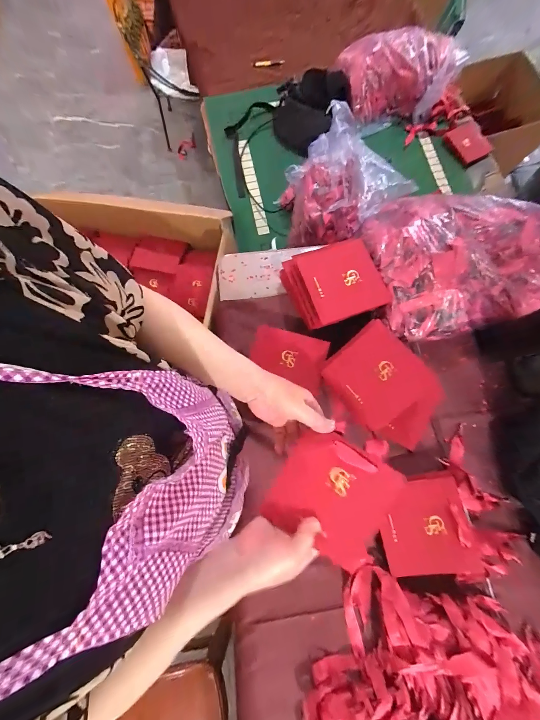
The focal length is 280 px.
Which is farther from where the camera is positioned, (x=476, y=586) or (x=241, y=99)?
(x=241, y=99)

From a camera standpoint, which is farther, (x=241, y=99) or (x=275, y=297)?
(x=241, y=99)

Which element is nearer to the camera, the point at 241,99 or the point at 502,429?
the point at 502,429

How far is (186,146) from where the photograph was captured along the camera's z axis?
172.7 centimetres

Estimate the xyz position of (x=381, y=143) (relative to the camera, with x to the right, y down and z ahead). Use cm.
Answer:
(40.3, -78.0, 102.5)

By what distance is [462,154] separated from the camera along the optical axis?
1.03 metres

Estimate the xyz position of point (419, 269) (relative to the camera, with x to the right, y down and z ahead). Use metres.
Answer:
(0.275, -0.167, 0.521)

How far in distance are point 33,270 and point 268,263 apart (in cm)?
51.1

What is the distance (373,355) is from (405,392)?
8.1 centimetres

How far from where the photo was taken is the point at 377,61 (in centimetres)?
93.6

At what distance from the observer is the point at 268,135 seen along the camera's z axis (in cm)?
110.9

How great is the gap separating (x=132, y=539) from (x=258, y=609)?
15.55 inches

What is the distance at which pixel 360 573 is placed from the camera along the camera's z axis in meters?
0.48

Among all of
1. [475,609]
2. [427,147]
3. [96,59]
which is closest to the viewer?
[475,609]

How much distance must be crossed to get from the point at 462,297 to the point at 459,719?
643 mm

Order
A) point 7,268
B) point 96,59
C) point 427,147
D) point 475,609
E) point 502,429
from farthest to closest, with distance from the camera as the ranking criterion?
point 96,59 > point 427,147 > point 502,429 > point 475,609 > point 7,268

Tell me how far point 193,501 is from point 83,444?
202 millimetres

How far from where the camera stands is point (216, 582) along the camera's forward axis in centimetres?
32.1

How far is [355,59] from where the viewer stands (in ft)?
3.10

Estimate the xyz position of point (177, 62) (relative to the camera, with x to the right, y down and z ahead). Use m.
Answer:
(-0.477, -1.526, 1.454)

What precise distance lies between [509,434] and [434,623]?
13.80 inches

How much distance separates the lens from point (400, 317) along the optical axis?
1.755ft

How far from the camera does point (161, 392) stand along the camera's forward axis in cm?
25.8
